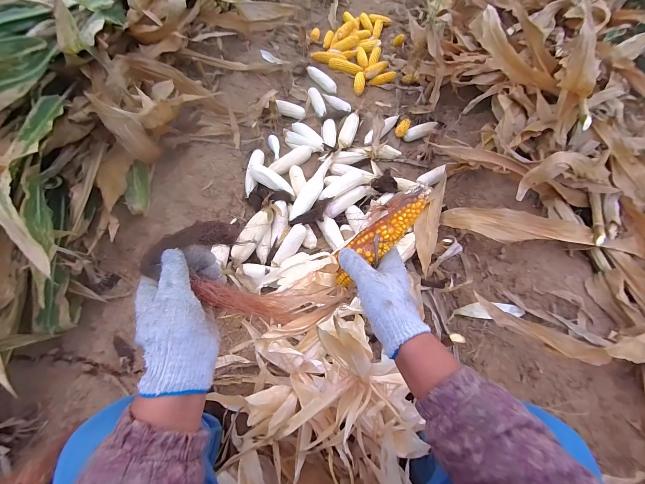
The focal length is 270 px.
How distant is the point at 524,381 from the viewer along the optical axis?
0.759 meters

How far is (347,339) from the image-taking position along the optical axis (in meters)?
0.566

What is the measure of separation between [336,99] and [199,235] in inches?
45.83

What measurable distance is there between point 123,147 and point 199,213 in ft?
1.350

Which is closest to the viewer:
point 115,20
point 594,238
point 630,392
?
point 630,392

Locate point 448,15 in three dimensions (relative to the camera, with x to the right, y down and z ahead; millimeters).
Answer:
(586, -1055, 1281)

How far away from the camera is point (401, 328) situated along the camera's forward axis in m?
0.324

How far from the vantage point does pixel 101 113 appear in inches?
33.87

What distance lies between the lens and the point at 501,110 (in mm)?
1061

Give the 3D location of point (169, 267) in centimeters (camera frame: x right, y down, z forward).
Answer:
(-16.4, 2.7, 29.5)

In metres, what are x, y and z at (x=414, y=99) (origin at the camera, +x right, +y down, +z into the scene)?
(0.456, -0.707, 1.367)

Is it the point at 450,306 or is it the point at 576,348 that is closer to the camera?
the point at 576,348

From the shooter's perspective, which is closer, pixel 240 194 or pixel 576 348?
pixel 576 348

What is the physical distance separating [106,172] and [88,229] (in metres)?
0.210

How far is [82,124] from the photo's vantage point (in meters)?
0.892

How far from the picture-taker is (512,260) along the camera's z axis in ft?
2.967

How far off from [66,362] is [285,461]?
0.645 meters

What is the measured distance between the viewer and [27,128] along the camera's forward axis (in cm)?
75.8

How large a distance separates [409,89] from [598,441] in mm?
1349

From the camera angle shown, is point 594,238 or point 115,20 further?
point 115,20

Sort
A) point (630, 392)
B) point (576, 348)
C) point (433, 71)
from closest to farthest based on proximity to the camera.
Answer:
1. point (576, 348)
2. point (630, 392)
3. point (433, 71)

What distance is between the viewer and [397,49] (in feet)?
4.971

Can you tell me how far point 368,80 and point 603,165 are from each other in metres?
1.042
